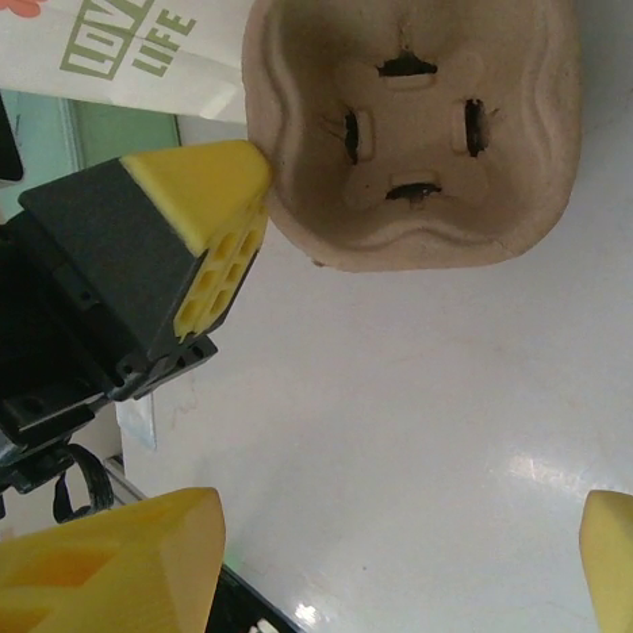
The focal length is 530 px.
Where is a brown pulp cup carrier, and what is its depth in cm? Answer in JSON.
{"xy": [414, 122], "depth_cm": 18.4}
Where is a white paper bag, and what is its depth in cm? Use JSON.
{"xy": [156, 54], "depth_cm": 25.8}
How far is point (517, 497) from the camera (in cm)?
27.5
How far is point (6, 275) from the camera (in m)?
0.152
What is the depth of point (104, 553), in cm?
7.1
